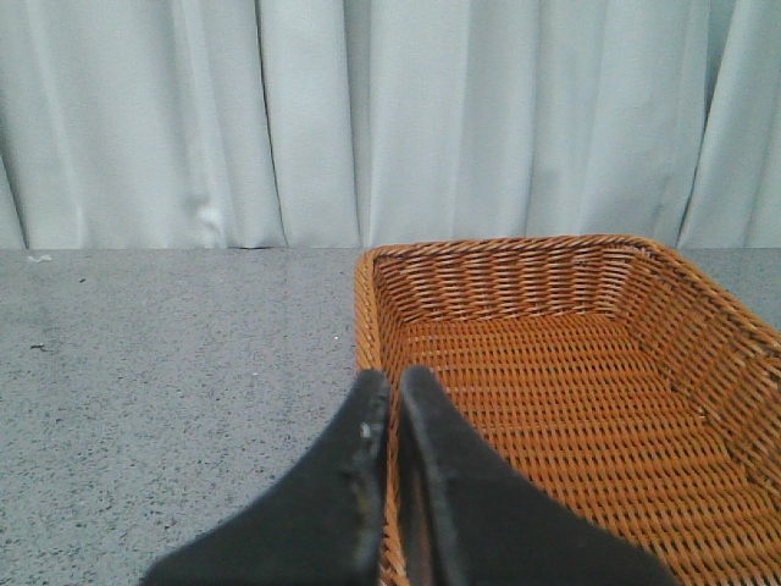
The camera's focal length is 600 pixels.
- the brown basket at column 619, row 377 offset left or right of the gripper: 155 millimeters right
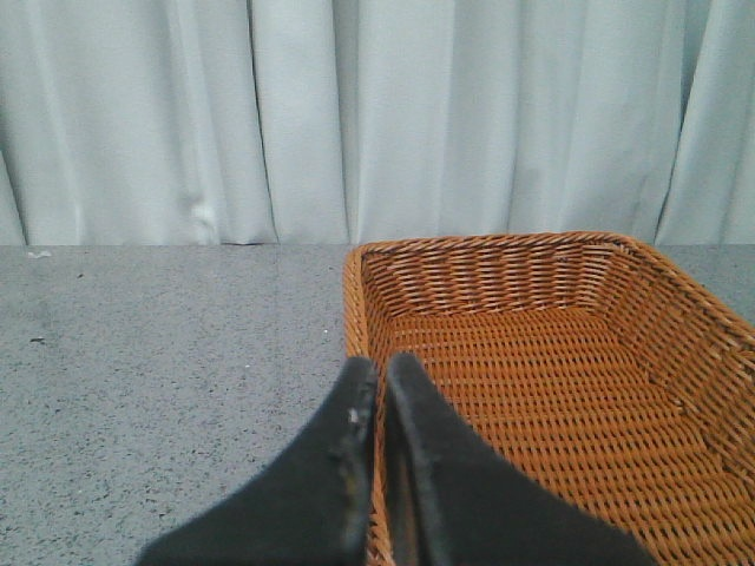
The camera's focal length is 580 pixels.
- the brown basket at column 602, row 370 offset left or right of the gripper: 158 millimeters right
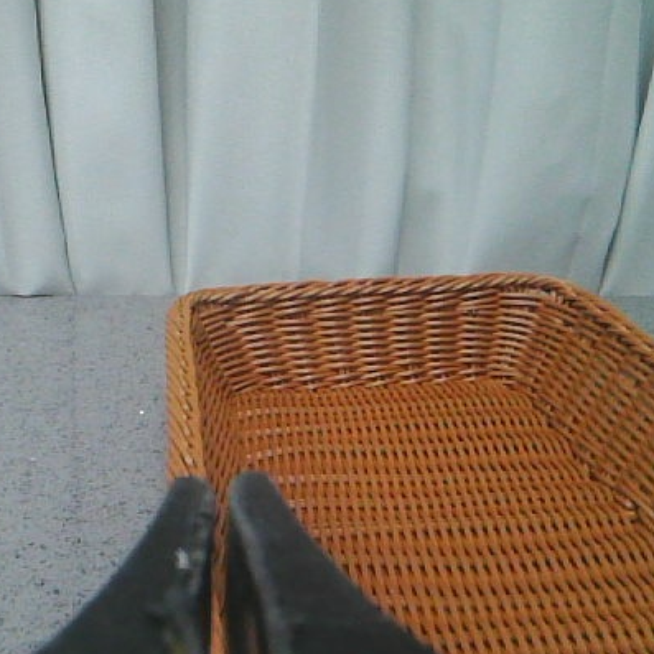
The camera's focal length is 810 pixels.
- the brown basket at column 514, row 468 offset left or right of the gripper: 151 millimeters right
